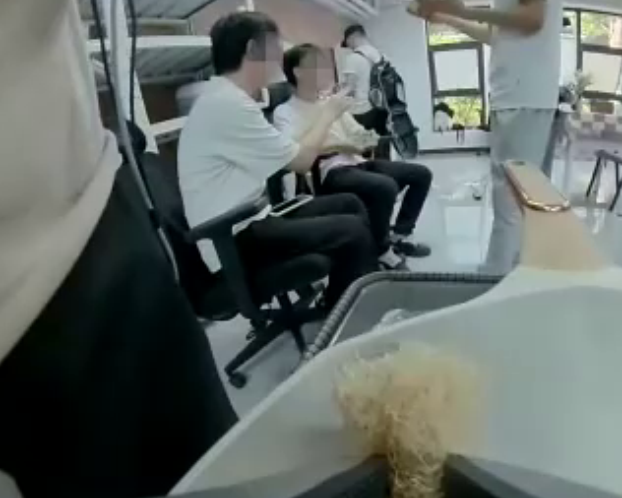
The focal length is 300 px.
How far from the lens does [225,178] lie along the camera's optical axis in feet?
3.163

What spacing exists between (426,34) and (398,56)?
59.8 cm

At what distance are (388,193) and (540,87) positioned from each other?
758 millimetres

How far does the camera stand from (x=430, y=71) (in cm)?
473.5

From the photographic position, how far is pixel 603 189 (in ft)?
6.605

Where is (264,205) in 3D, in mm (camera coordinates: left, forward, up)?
(119, 808, 110)

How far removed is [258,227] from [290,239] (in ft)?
0.395

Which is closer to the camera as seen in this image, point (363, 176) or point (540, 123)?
point (540, 123)

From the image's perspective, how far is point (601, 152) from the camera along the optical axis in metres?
1.529

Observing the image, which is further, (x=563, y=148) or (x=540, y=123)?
(x=563, y=148)

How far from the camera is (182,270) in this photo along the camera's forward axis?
103.4cm

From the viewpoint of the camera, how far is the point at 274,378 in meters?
1.213

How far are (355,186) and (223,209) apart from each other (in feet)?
2.042

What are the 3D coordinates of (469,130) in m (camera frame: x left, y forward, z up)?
(-2.570, 4.634, 2.183)

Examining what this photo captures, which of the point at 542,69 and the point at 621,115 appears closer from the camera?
the point at 542,69

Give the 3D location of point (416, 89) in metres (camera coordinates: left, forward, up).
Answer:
(-1.661, 4.938, 2.909)

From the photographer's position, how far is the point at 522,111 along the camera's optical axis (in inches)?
33.05

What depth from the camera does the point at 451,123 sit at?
4.887 m

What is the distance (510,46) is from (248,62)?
0.860 metres

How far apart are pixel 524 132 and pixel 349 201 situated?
68.2cm

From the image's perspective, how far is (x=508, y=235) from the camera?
36.38 inches
